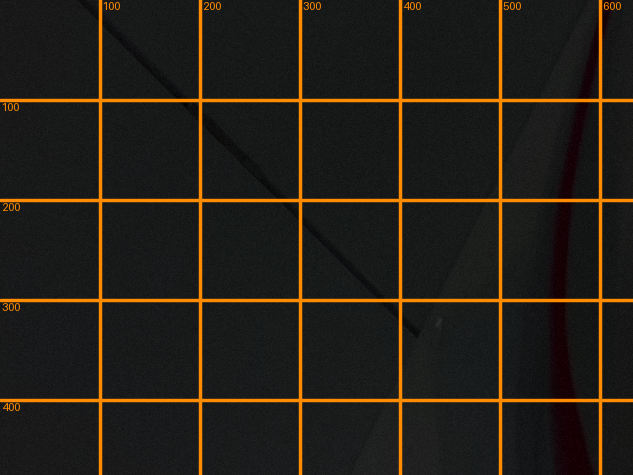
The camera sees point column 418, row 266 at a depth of 0.501 m.
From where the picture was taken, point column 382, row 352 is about 0.488 m away.
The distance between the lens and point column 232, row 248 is 0.432 m.
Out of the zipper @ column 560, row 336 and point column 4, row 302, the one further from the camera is the zipper @ column 560, row 336.
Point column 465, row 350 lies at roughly 0.475 m from the camera.
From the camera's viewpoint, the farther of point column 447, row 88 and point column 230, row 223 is point column 447, row 88.
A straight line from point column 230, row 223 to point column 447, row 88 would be 0.135 m long.
